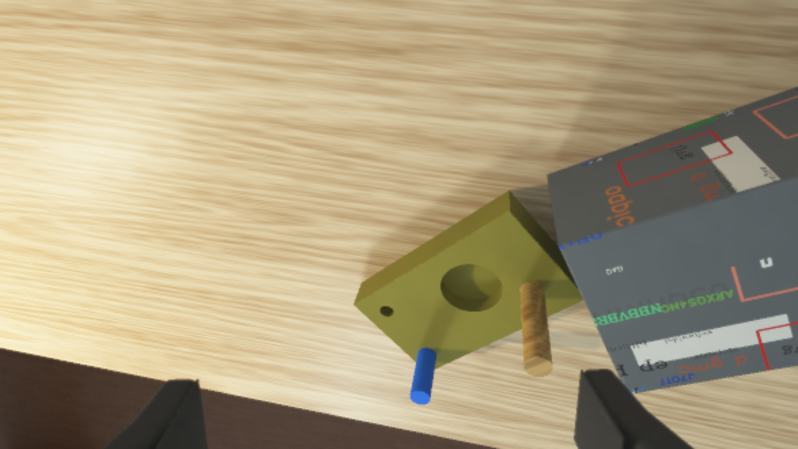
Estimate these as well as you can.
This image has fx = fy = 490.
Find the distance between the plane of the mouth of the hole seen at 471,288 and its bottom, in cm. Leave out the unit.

1.1

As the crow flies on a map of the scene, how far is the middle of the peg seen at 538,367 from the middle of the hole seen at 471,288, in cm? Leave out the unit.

3.7

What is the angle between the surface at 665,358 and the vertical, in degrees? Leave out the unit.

90

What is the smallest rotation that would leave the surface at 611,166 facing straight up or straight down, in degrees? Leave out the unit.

90

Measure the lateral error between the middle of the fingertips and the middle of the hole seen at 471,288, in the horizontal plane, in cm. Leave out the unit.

8.2

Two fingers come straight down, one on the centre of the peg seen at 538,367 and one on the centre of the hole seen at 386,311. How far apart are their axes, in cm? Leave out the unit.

9.6

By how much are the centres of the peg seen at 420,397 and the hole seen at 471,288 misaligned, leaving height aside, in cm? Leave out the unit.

6.9

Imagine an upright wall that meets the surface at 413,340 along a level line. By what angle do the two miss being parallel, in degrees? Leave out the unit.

90

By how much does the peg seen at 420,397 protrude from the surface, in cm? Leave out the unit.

3.5

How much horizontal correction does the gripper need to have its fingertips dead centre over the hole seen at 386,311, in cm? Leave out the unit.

11.3

